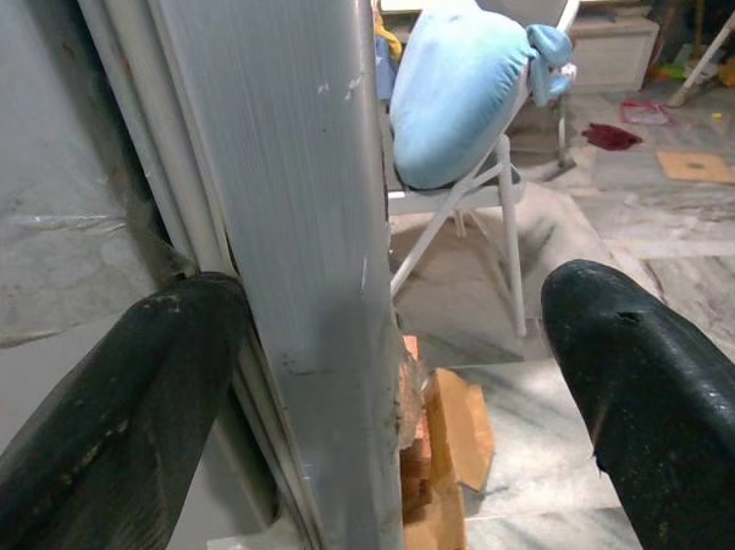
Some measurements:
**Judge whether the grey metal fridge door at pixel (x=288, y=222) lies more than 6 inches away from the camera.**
No.

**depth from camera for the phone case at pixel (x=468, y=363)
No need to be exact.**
Phone case not visible.

